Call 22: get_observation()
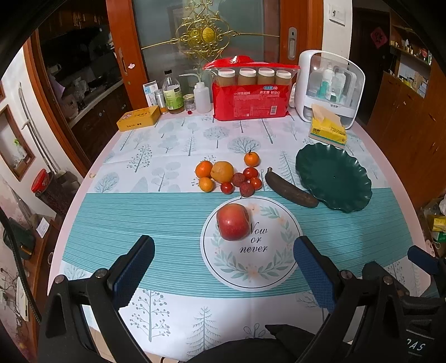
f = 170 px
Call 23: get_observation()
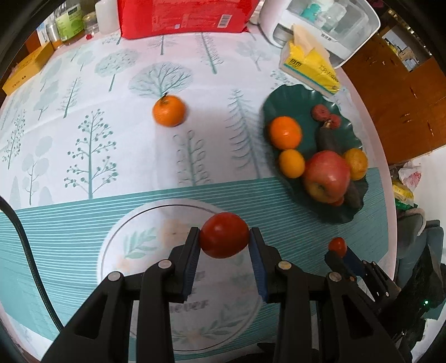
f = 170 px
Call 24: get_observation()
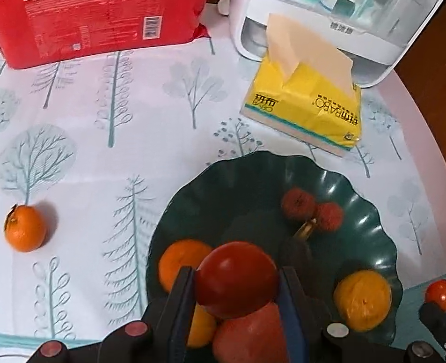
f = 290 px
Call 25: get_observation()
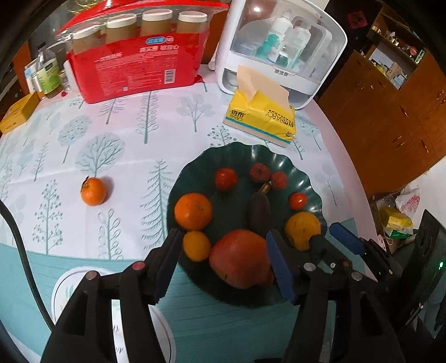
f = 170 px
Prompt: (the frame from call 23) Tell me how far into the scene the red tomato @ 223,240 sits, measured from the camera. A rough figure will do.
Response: Depth: 10 centimetres.

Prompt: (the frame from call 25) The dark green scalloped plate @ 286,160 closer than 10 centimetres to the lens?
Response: no

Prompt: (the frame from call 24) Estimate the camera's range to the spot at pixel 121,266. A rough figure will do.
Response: Roughly 22 centimetres from the viewpoint.

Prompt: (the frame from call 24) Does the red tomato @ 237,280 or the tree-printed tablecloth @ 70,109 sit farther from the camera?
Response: Probably the tree-printed tablecloth.

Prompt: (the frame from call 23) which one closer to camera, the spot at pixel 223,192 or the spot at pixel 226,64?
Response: The closer one is the spot at pixel 223,192.

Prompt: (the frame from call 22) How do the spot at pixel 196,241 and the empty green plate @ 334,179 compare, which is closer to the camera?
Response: Going with the spot at pixel 196,241.

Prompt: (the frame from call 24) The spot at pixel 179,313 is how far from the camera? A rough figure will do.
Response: About 8 centimetres from the camera.

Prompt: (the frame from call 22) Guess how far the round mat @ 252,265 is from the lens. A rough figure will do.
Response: It's roughly 29 centimetres from the lens.

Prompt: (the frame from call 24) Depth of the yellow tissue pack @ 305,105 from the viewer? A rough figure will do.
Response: I'd say 29 centimetres.

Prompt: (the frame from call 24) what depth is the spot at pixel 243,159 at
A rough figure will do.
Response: Close to 27 centimetres.

